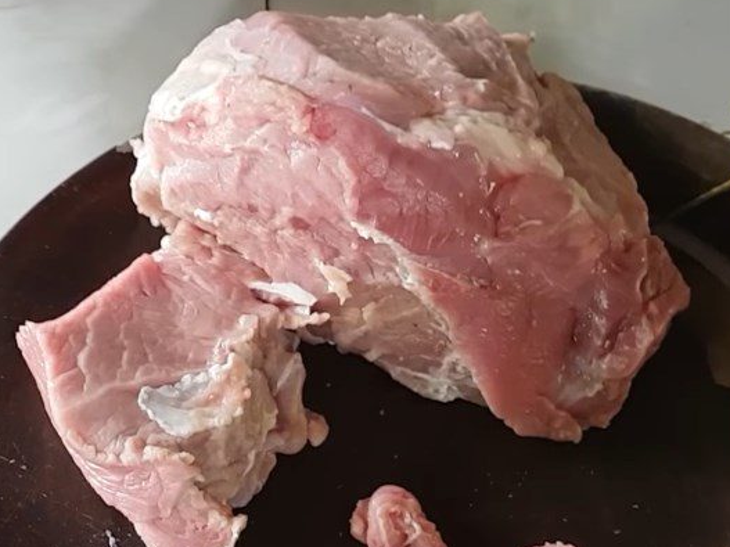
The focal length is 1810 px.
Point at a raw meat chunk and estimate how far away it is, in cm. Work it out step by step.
Pixel: (423, 207)
Opposite edges: (182, 65), (660, 339)
Size in pixels = sqrt((660 - 182)**2 + (339 - 65)**2) = 551 px
Actual size ~ 18.5 cm
Distance = focal length * actual size / size in pixels = 1810 * 18.5 / 551 = 60.8 cm
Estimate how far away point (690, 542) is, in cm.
63.2
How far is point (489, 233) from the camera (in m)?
0.601
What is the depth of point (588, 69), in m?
0.773
